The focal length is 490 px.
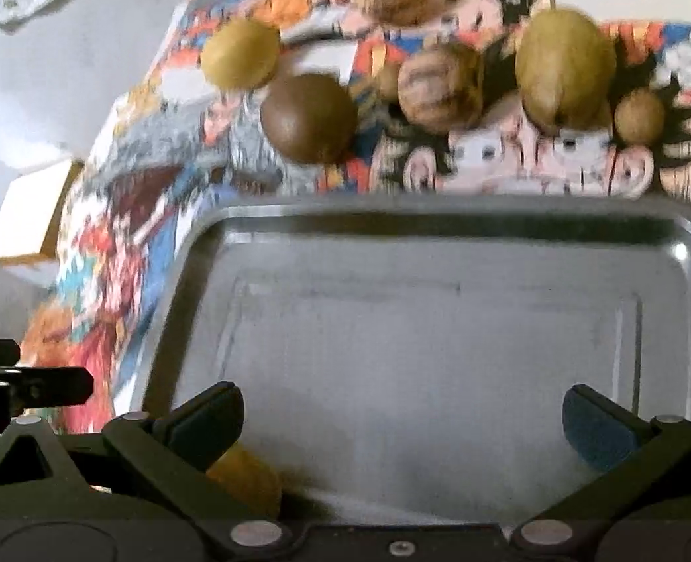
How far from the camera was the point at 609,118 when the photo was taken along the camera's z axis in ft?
0.75

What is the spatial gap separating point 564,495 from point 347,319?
13.4 centimetres

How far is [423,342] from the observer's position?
22.8 centimetres

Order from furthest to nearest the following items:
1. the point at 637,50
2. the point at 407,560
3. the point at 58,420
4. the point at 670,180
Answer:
the point at 58,420, the point at 637,50, the point at 670,180, the point at 407,560

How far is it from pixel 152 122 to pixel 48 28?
0.40 meters

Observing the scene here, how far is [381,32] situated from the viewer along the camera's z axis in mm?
327

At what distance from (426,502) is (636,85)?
0.799ft

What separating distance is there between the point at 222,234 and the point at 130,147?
0.490ft

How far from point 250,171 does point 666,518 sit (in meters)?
0.30

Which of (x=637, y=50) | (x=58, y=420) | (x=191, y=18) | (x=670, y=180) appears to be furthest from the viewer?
(x=191, y=18)

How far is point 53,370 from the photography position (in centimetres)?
19.6

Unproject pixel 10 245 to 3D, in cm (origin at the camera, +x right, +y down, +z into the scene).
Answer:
(-77.6, -7.4, 95.4)

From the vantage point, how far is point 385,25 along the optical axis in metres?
0.32

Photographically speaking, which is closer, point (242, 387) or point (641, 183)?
point (641, 183)

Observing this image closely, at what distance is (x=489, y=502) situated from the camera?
188 millimetres

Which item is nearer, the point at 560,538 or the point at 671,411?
the point at 560,538

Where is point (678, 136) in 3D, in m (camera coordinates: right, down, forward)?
(0.172, -0.076, 0.208)

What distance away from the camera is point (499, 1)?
296 millimetres

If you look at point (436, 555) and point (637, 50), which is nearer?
point (436, 555)

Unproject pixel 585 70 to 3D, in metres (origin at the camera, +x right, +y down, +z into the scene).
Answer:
(0.112, -0.100, 0.201)

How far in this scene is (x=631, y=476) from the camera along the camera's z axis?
64 mm

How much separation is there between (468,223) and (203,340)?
0.17 meters

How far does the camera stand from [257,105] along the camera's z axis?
34.4cm
